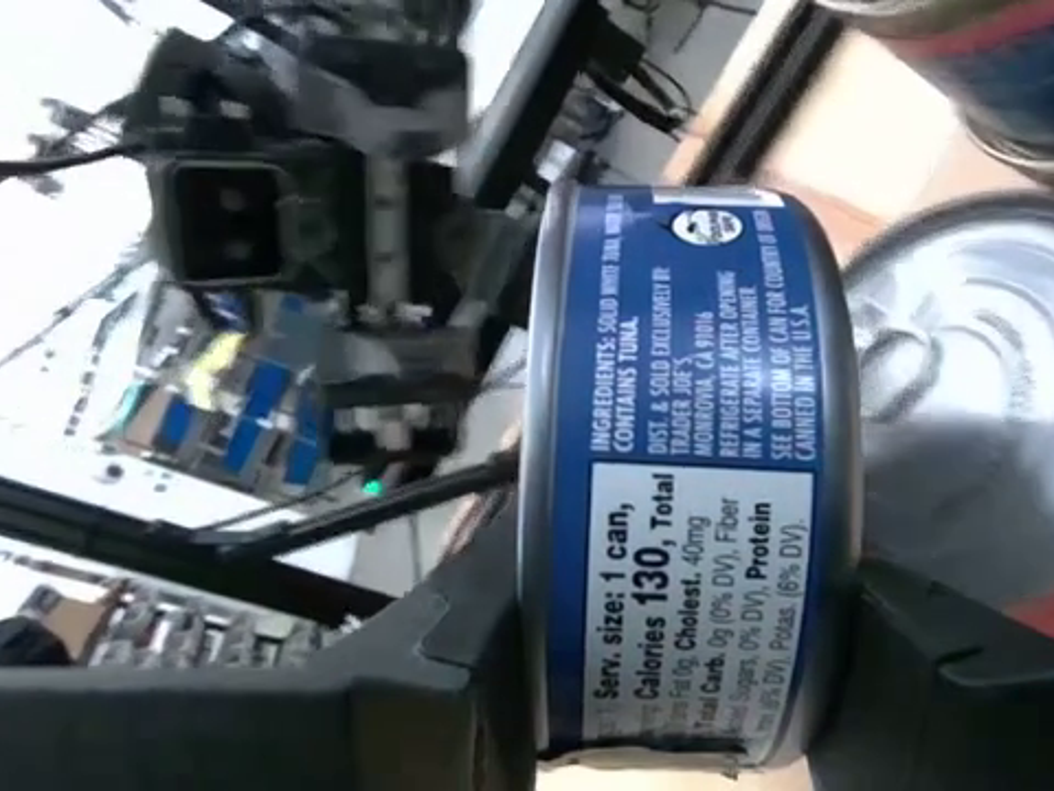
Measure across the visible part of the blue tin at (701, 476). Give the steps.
True size: about 3.6 cm
Edges: (521, 472), (859, 480)
Size in pixels = sqrt((859 - 521)^2 + (480 - 472)^2) = 338 px
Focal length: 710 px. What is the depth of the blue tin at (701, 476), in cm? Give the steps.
Distance from the camera = focal length * true size / size in pixels = 710 * 3.6 / 338 = 7.6 cm
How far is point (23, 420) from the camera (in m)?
3.378
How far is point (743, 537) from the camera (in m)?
0.074
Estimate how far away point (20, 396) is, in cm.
336.4
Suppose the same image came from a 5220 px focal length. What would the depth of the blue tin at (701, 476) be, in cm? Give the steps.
Distance from the camera = focal length * true size / size in pixels = 5220 * 3.6 / 338 = 55.6 cm
